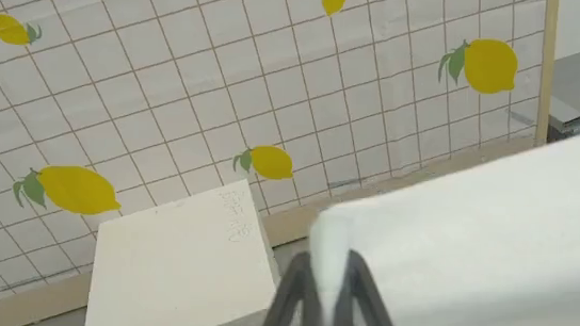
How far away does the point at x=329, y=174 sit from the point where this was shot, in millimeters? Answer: Depth: 806 millimeters.
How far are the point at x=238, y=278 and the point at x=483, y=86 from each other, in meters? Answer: It's about 0.460 meters.
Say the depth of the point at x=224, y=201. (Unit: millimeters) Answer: Somewhere near 746 millimeters.
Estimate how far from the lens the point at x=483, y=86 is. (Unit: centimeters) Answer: Estimated at 78.1 centimeters.
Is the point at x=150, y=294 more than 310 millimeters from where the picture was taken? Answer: yes
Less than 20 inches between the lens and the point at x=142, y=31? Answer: no
